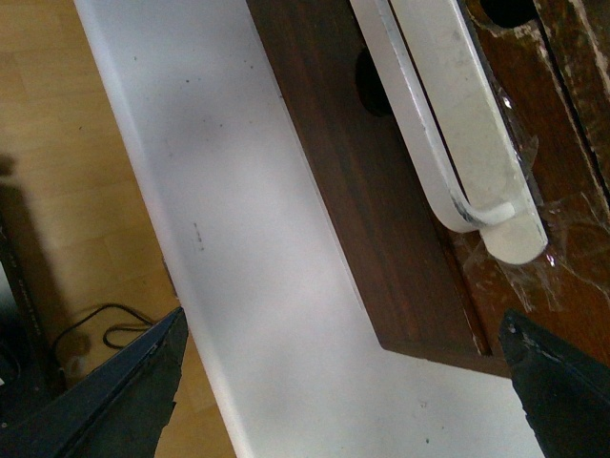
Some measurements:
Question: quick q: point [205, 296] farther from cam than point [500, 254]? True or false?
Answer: True

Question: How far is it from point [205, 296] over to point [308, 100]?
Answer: 16.0 centimeters

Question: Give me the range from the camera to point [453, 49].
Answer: 15.9 centimeters

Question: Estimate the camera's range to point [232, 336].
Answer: 27.1 centimeters

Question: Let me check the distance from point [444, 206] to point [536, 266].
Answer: 5.3 centimeters

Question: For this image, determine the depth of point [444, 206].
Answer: 15.3 centimeters

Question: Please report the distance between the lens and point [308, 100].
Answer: 27.9 centimeters

